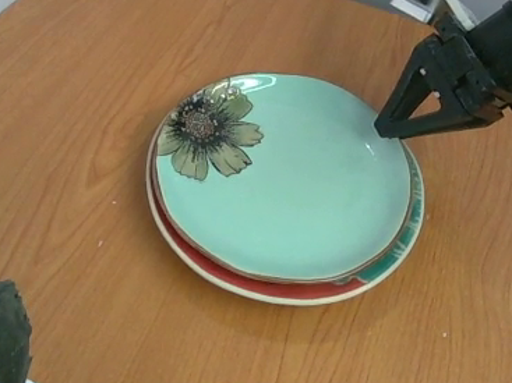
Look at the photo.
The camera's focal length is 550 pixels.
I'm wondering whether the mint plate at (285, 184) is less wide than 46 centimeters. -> yes
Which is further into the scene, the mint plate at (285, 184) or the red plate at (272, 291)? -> the mint plate
